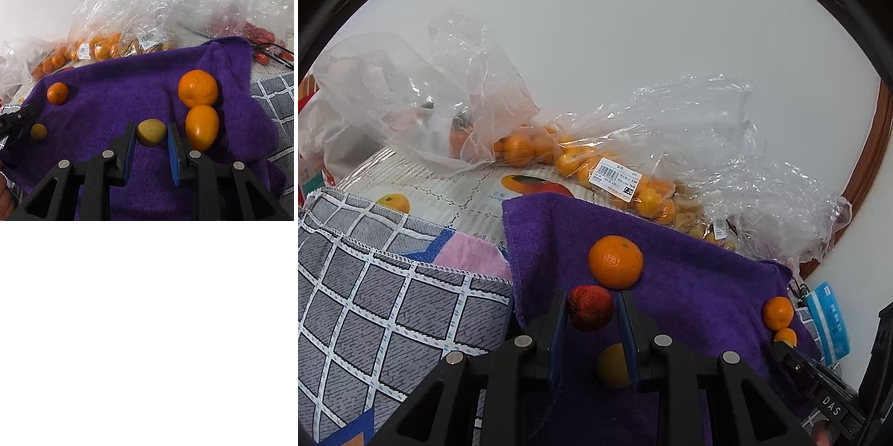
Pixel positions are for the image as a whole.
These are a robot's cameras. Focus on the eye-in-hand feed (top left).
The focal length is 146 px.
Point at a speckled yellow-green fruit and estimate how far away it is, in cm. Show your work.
Position in the image: (151, 132)
Opposite edges: (151, 118), (151, 147)
Size in pixels = 147 − 118 = 29 px
True size ≈ 2.3 cm
Depth = focal length × true size ÷ size in pixels = 146 × 2.3 ÷ 29 = 11.6 cm
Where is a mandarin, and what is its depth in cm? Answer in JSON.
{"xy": [57, 93], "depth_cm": 20.5}
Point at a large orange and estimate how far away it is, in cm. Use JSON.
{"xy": [197, 88], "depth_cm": 13.3}
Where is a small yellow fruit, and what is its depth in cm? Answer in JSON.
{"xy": [38, 131], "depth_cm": 15.8}
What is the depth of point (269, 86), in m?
0.146
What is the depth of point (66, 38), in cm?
38.8
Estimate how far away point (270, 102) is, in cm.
13.4
